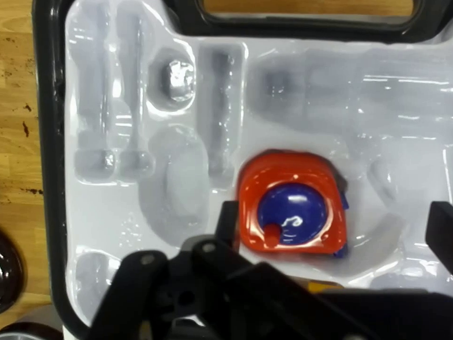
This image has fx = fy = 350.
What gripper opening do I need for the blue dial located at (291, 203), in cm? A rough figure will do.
Something like 3cm.
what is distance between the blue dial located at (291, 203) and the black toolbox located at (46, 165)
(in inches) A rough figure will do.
approx 6in
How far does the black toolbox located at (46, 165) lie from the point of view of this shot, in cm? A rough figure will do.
Close to 20cm.
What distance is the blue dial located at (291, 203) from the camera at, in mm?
Roughly 172mm.
